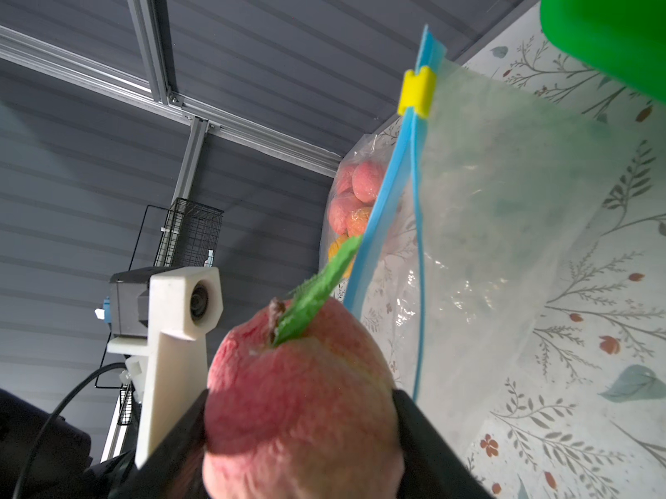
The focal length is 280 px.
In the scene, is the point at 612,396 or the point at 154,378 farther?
the point at 612,396

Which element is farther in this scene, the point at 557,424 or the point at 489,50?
the point at 489,50

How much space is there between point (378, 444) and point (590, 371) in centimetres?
23.2

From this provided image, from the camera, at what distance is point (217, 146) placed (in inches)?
26.66

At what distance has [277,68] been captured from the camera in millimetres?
508

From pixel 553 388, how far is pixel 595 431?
0.031 m

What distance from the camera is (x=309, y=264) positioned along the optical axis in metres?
0.759

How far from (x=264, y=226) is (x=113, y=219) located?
33.1 centimetres

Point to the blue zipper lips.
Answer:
(384,203)

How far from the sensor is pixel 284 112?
628 millimetres

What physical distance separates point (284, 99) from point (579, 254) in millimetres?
549

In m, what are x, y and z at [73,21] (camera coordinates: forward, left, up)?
(0.462, 0.475, 0.390)

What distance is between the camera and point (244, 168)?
0.704 meters

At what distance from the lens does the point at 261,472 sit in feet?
0.206

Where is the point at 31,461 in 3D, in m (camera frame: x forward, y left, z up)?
(0.112, 0.134, -0.088)

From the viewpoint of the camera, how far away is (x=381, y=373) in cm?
8.5

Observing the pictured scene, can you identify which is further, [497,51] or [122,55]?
[122,55]

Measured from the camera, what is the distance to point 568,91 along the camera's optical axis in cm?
27.6

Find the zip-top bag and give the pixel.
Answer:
(503, 216)
